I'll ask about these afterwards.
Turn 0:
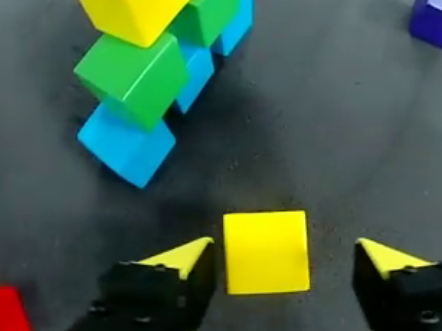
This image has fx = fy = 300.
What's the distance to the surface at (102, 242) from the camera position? 5.7 inches
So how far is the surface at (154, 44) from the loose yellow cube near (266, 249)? 3.3 inches
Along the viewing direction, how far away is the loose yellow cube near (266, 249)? 4.2 inches
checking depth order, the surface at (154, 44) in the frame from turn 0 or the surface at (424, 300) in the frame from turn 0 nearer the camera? the surface at (424, 300) in the frame from turn 0
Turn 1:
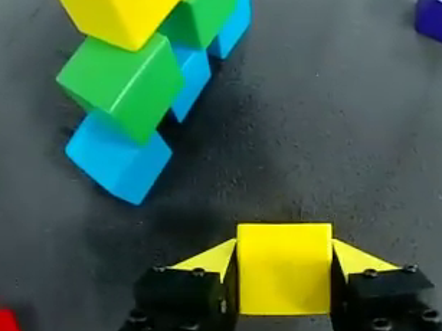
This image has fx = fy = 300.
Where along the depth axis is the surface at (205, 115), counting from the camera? 5.7 inches
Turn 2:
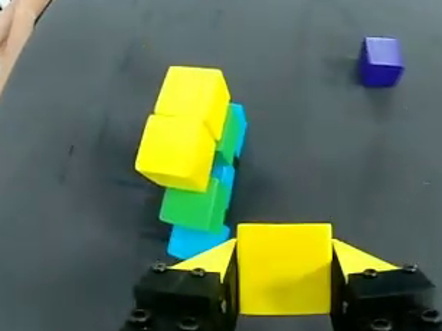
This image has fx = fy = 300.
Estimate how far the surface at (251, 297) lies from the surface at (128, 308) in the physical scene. 6.4 inches
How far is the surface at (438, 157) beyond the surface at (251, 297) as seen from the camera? 4.0 inches
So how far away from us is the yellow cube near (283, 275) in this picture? 3.7 inches
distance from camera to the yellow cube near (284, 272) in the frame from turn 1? 3.7 inches
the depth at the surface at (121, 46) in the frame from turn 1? 3.4 inches
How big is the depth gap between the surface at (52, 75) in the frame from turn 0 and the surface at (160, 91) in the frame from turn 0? 2.5 inches
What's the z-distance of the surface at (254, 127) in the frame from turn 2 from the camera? 9.4 inches
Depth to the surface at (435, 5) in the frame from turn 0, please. 4.9 inches
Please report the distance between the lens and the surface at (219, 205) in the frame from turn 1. 5.2 inches
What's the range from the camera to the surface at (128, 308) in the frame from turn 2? 8.4 inches
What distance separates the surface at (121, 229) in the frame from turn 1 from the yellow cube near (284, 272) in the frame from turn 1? 3.1 inches
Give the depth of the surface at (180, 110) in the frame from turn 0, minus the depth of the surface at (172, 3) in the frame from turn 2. -6.3 inches
